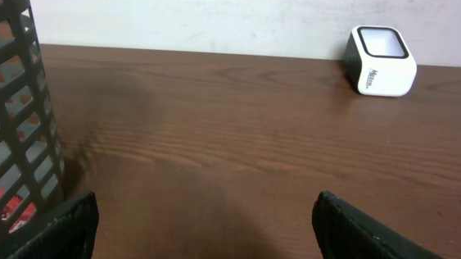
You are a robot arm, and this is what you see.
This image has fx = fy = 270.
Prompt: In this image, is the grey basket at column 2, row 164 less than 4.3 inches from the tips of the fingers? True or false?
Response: false

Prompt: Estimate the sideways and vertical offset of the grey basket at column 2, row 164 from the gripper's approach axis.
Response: left 5.5 inches, then down 1.6 inches

